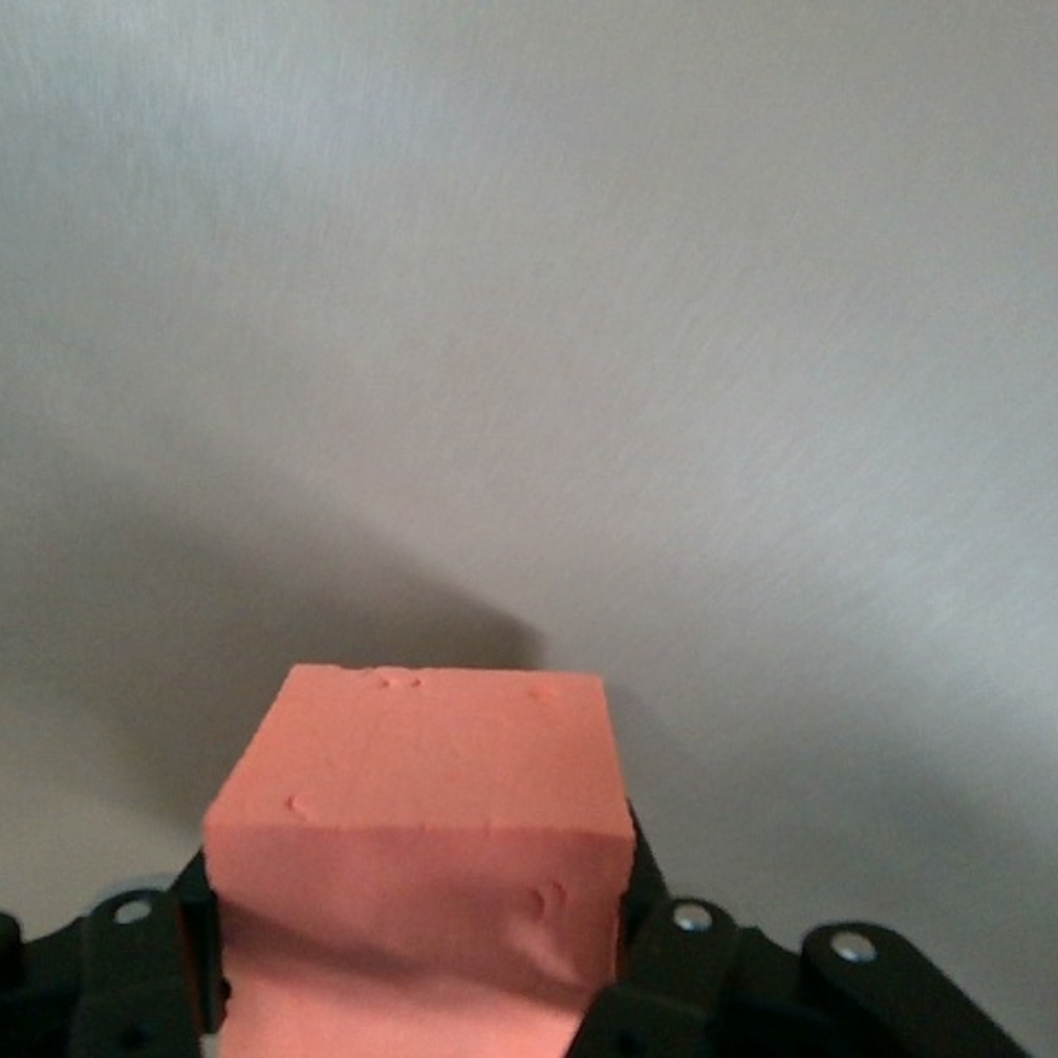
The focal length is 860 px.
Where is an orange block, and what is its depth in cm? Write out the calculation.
Location: (422, 836)
Opposite edges: (208, 861), (631, 861)
Apparent size = 631 - 208 = 423 px
True size ~ 6.0 cm
Distance = focal length * true size / apparent size = 860 * 6.0 / 423 = 12.2 cm
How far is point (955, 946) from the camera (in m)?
0.210
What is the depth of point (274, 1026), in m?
0.125
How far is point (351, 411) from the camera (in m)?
0.180
